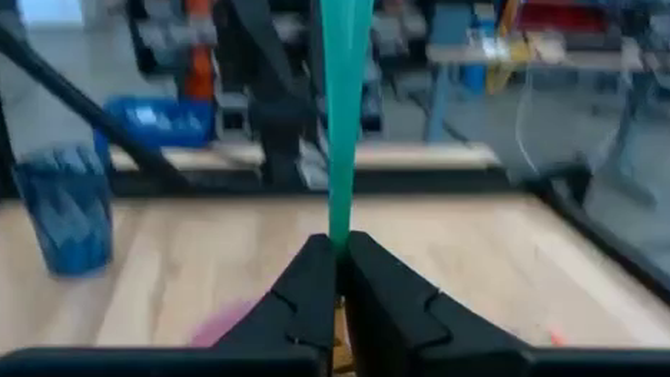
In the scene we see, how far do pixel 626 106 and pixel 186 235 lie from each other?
294.6 cm

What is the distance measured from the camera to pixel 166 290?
0.437 m

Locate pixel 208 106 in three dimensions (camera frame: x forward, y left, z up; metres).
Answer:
(2.483, 0.703, 0.450)

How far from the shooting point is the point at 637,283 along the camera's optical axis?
1.719ft

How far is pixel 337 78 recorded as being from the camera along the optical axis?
93mm

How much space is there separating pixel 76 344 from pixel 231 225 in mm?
223

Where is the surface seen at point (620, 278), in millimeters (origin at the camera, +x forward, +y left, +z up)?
(529, -305, -96)

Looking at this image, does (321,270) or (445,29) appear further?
(445,29)

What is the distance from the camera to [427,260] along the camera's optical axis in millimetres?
527

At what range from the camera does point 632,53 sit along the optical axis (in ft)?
7.756

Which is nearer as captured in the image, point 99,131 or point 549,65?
point 99,131

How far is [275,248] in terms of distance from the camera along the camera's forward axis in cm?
51.9

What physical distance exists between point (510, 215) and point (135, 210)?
489 mm

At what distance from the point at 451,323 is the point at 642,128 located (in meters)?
3.283

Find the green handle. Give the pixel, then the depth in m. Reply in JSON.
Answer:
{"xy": [345, 70], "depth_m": 0.092}

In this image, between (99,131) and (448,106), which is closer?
(99,131)

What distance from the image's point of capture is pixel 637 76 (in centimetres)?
270.5

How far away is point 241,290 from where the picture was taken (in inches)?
17.75
